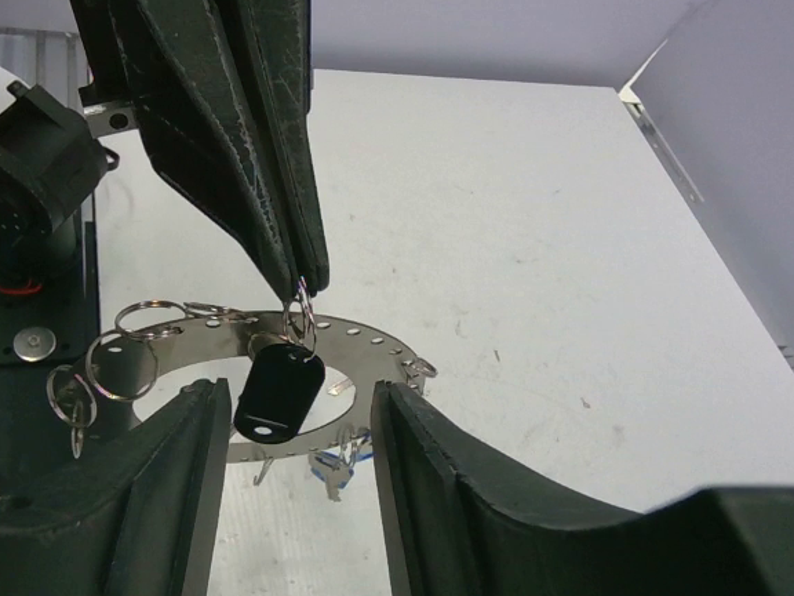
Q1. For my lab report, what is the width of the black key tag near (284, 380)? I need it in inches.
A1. 0.7 inches

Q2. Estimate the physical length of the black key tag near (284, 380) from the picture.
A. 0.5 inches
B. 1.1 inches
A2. B. 1.1 inches

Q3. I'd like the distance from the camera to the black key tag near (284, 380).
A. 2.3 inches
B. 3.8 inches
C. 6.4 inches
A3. C. 6.4 inches

